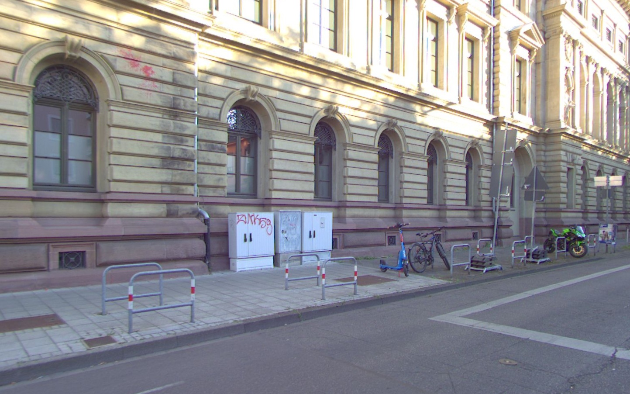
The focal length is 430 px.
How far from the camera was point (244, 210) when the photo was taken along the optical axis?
11563 millimetres

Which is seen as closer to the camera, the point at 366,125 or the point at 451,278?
the point at 451,278

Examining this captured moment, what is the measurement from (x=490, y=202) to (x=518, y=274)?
31.1 feet

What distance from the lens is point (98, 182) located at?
29.2 feet

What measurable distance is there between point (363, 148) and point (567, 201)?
14763mm

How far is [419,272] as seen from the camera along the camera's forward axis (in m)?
10.7

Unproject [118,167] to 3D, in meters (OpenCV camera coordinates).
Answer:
(-4.02, -0.57, 8.71)

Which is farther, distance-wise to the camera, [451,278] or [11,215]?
[451,278]

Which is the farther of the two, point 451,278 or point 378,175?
point 378,175

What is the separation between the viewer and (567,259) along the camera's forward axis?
14692 mm

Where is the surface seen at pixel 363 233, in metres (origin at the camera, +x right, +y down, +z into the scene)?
(1.57, 1.16, 14.17)

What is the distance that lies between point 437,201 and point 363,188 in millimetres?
5202

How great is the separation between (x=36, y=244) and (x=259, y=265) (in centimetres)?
489

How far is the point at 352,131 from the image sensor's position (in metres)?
14.1

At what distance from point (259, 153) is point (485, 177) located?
1227 cm

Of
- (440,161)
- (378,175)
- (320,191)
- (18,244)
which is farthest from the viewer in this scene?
(440,161)

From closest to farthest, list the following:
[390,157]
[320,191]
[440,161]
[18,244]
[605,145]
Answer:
[18,244] → [320,191] → [390,157] → [440,161] → [605,145]

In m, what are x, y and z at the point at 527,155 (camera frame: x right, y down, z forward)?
(11.06, -2.06, 23.30)

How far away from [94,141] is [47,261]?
2606mm

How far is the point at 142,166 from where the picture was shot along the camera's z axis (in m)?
9.06

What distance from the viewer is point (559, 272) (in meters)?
12.0

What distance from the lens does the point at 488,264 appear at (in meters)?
12.1

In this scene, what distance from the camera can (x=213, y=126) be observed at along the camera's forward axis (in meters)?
10.7
